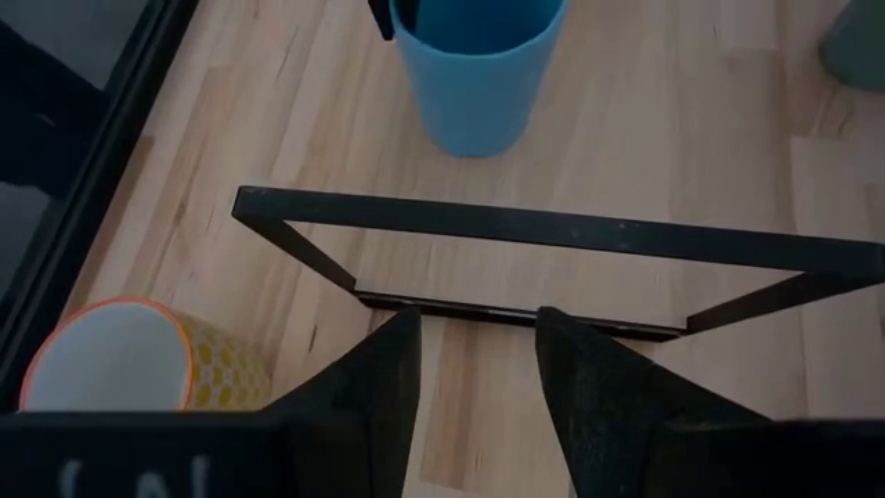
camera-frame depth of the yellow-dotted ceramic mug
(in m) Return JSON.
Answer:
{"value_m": 0.232}
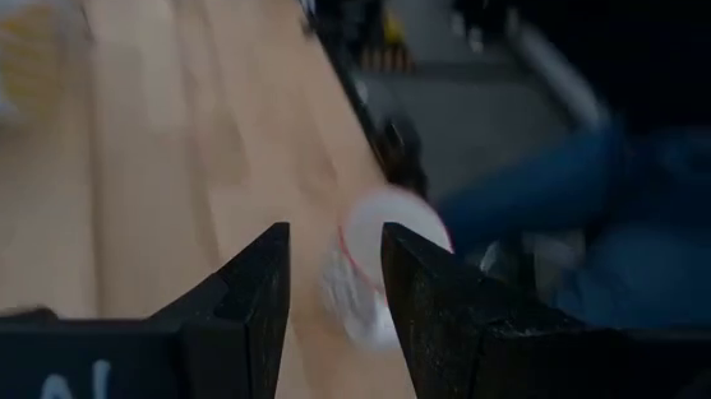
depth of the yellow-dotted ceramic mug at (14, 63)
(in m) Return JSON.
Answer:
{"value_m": 0.283}
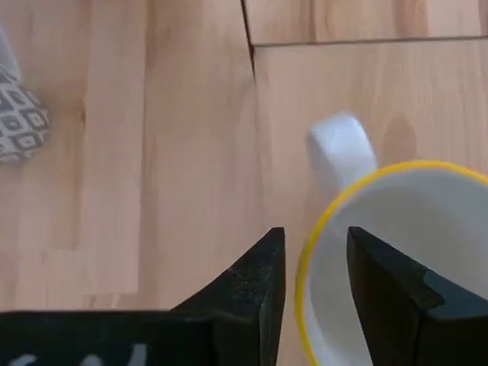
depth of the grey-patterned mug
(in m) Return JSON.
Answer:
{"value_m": 0.213}
